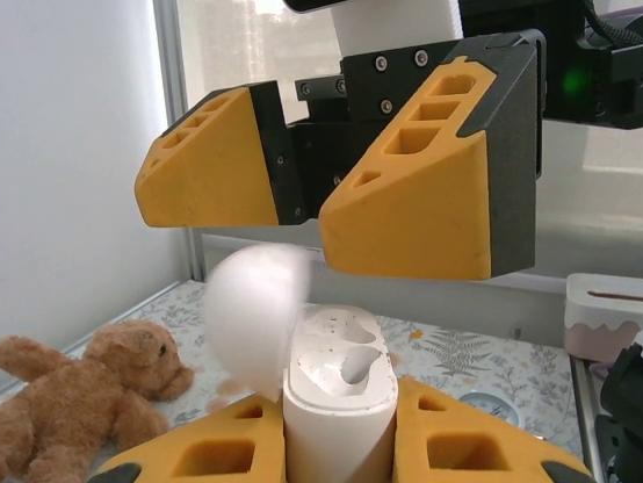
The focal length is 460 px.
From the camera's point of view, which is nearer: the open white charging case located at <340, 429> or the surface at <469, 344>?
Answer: the open white charging case located at <340, 429>
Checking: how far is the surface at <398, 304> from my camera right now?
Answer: 886 mm
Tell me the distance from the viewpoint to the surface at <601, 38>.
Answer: 224 mm
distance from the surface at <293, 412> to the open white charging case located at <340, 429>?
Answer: 8 mm
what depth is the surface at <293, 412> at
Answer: 72 mm
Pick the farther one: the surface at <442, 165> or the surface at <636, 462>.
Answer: the surface at <636, 462>
